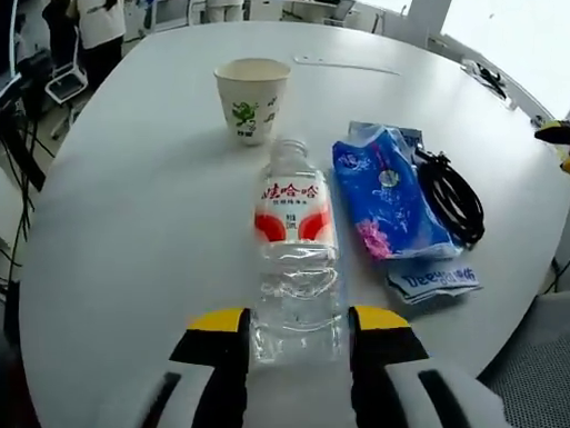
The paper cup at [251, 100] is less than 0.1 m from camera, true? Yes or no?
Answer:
no
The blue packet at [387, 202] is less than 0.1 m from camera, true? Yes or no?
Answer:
no
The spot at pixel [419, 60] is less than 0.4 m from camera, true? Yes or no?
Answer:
no
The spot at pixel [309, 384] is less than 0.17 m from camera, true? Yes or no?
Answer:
yes
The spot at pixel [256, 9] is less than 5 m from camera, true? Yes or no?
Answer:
yes
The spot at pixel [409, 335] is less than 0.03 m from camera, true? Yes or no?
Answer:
no
